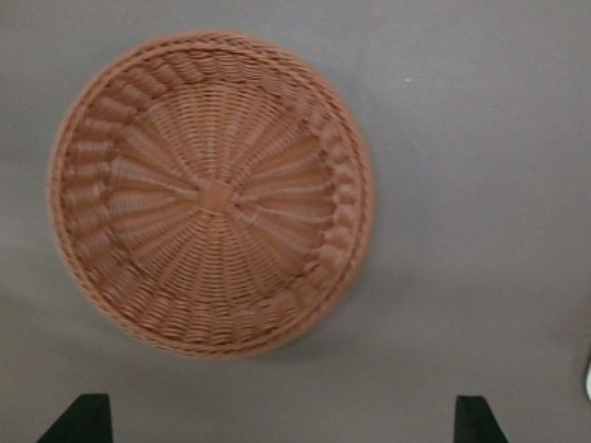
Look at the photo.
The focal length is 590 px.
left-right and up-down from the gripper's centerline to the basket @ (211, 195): Left 101 millimetres, up 6 millimetres.
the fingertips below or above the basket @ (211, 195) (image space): Below.
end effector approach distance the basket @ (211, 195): 408 millimetres.
